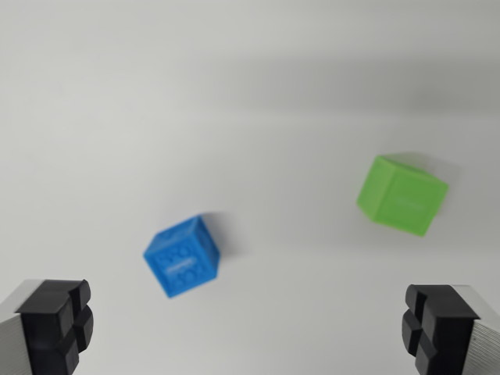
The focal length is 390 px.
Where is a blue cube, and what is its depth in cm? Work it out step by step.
Location: (181, 255)
Edge pixels: (153, 272), (213, 242)
Size in pixels = √((213 - 153)² + (272 - 242)²) = 67 px
Real size ≈ 6.8 cm
Distance = focal length · real size / size in pixels = 390 · 6.8 / 67 = 39.6 cm
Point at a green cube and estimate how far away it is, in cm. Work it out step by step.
Location: (401, 197)
Edge pixels: (364, 183), (437, 209)
Size in pixels = √((437 - 364)² + (209 - 183)²) = 77 px
Real size ≈ 7.4 cm
Distance = focal length · real size / size in pixels = 390 · 7.4 / 77 = 37.5 cm
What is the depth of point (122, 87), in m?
0.39
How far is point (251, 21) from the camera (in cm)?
37.5
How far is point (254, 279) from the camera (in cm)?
44.4
